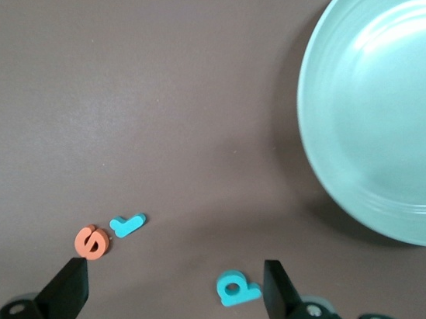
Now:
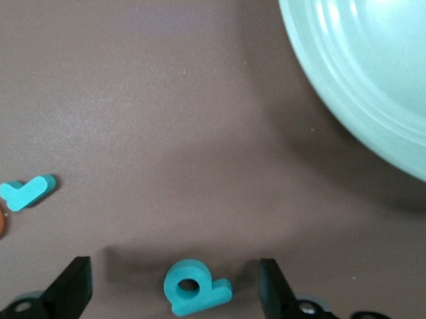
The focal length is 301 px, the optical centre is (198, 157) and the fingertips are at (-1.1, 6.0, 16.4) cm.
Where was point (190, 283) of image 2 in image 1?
[234, 285]
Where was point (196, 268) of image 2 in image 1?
[237, 276]
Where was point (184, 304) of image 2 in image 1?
[229, 299]
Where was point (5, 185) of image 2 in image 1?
[114, 221]
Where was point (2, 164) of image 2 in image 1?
[110, 205]
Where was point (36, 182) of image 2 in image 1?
[136, 219]
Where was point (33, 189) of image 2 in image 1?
[133, 224]
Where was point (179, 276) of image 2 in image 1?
[227, 281]
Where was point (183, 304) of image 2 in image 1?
[229, 299]
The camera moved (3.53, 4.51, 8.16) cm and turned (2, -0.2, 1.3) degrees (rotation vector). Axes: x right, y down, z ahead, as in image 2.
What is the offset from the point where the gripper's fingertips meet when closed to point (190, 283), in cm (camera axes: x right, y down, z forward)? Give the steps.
Same point in image 1: (234, 285)
Lens distortion: small
Corrected for the turn = (234, 285) rotated by (-2, 0.2, -1.3) degrees = (239, 297)
Parallax in x = 239 - 190 = 49 px
Pixels from centre = 239 - 198 = 41 px
Depth = (focal length × move right - pixels from centre × move ahead) / parallax = (301 × 3.53 - 41 × 8.16) / 49 = (1062.53 - 334.56) / 49 = 727.97 / 49 = 14.9 cm
Right of the camera = (x - centre x) × depth / focal length = (190 - 198) × 14.9 / 301 = -0.4 cm
Down from the camera = (y - centre y) × depth / focal length = (283 - 157) × 14.9 / 301 = 6.2 cm
Offset = (right, down, depth) - fingertips = (-0.4, 6.2, 14.9) - (-1.1, 6.0, 16.4) = (0.7, 0.2, -1.5) cm
Between the fingers? yes
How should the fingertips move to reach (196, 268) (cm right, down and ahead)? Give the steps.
Same point in image 1: (237, 276)
Lens distortion: small
Corrected for the turn = (237, 276) rotated by (-2, 0.2, -1.3) degrees = (241, 287)
Parallax in x = 241 - 196 = 45 px
Pixels from centre = 241 - 198 = 43 px
Depth = (focal length × move right - pixels from centre × move ahead) / parallax = (301 × 3.53 - 43 × 8.16) / 45 = (1062.53 - 350.88) / 45 = 711.65 / 45 = 15.8 cm
Right of the camera = (x - centre x) × depth / focal length = (196 - 198) × 15.8 / 301 = -0.1 cm
Down from the camera = (y - centre y) × depth / focal length = (268 - 157) × 15.8 / 301 = 5.8 cm
Offset = (right, down, depth) - fingertips = (-0.1, 5.8, 15.8) - (-1.1, 6.0, 16.4) = (1.0, -0.2, -0.6) cm
Between the fingers? yes
